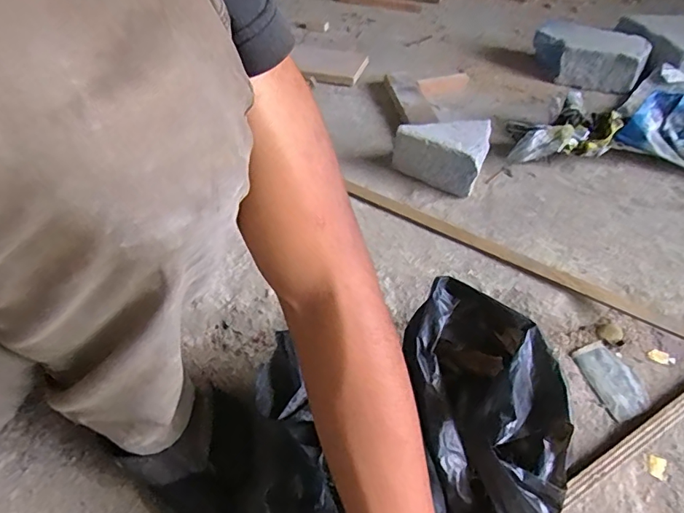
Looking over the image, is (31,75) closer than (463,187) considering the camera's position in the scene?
Yes

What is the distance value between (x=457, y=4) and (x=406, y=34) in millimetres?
318

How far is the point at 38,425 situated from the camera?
516 mm

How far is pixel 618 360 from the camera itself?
531 millimetres

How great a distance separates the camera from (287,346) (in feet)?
1.466

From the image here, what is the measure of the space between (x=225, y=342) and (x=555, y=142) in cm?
53.6

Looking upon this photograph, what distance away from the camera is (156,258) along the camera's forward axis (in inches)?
6.81

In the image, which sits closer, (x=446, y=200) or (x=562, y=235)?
(x=562, y=235)

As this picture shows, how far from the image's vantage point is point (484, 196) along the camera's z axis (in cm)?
68.9

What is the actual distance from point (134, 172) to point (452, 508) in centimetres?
38.1

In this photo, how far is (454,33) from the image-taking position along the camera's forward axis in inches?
43.86

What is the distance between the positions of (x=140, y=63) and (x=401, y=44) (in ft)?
3.311

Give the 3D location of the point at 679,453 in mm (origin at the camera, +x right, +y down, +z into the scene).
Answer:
(343, 200, 465)

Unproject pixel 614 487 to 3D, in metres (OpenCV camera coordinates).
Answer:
(0.259, 0.219, 0.439)

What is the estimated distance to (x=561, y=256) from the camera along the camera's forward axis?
605 millimetres

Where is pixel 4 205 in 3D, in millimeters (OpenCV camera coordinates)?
(-92, -14, 139)

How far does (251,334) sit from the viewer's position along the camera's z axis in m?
0.569

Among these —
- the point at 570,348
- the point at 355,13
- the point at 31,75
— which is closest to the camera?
the point at 31,75

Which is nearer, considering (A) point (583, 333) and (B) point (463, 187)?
(A) point (583, 333)

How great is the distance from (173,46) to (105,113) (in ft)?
0.098

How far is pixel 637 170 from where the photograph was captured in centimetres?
72.4

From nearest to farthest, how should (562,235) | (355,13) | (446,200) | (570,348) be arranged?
(570,348) < (562,235) < (446,200) < (355,13)

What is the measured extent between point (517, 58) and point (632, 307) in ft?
2.215
